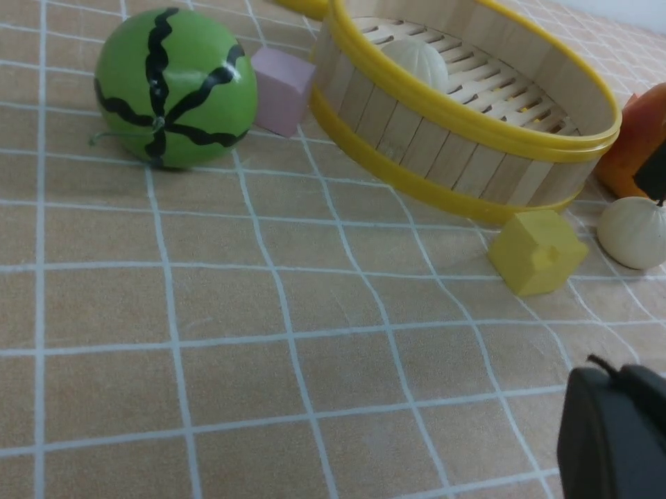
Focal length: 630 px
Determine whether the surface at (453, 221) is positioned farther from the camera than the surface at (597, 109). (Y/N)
N.

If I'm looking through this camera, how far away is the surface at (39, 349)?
238 mm.

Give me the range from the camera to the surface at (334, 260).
335 mm.

